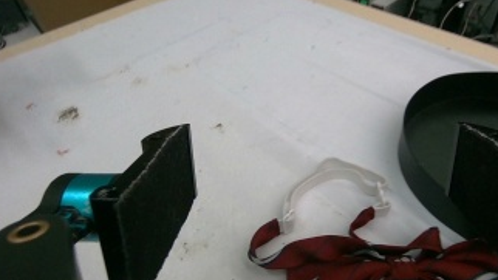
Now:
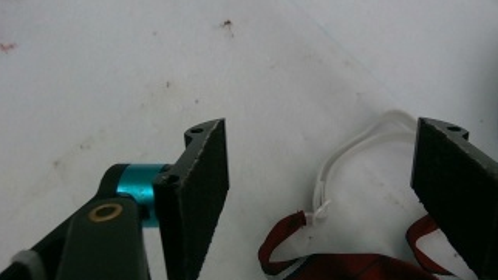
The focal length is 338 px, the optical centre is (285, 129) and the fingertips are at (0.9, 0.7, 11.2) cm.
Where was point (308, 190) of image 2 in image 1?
[279, 209]
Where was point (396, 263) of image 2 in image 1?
[340, 239]
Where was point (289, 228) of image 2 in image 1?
[268, 231]
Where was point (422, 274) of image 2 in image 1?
[357, 242]
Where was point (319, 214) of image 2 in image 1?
[287, 218]
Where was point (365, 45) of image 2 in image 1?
[310, 129]
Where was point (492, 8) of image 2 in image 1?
[385, 103]
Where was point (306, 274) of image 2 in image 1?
[284, 258]
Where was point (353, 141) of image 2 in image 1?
[306, 177]
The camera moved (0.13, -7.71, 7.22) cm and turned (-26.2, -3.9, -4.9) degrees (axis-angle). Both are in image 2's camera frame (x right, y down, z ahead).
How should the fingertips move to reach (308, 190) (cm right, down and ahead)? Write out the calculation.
In image 1: (279, 209)
Lens distortion: small
With the camera's turn undone = (279, 209) rotated by (26.2, 3.9, 4.9) degrees = (302, 52)
Disparity in y = 52 − 190 = -138 px
Pixels from centre = 52 − 129 = -77 px
Depth = (focal length × move down − pixels from centre × move ahead) ÷ disparity = (338 × (-7.71) − (-77) × 7.22) ÷ (-138) = (-2605.98 − (-555.94)) ÷ (-138) = -2050.04 ÷ (-138) = 14.9 cm
Right of the camera = (x − centre x) × depth ÷ focal length = (308 − 285) × 14.9 ÷ 338 = 1.0 cm
Down from the camera = (y − centre y) × depth ÷ focal length = (190 − 129) × 14.9 ÷ 338 = 2.7 cm
Offset = (right, down, depth) − fingertips = (1.0, 2.7, 14.9) − (0.9, 0.7, 11.2) = (0.1, 2.0, 3.7) cm
Between the fingers? no
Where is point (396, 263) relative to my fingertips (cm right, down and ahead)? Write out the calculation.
In image 1: (340, 239)
Lens distortion: small
With the camera's turn undone = (340, 239) rotated by (26.2, 3.9, 4.9) degrees = (359, 86)
Disparity in y = 86 − 263 = -177 px
Pixels from centre = 86 − 129 = -43 px
Depth = (focal length × move down − pixels from centre × move ahead) ÷ disparity = (338 × (-7.71) − (-43) × 7.22) ÷ (-177) = (-2605.98 − (-310.46)) ÷ (-177) = -2295.52 ÷ (-177) = 13.0 cm
Right of the camera = (x − centre x) × depth ÷ focal length = (396 − 285) × 13.0 ÷ 338 = 4.3 cm
Down from the camera = (y − centre y) × depth ÷ focal length = (263 − 129) × 13.0 ÷ 338 = 5.2 cm
Offset = (right, down, depth) − fingertips = (4.3, 5.2, 13.0) − (0.9, 0.7, 11.2) = (3.4, 4.5, 1.8) cm
Between the fingers? no
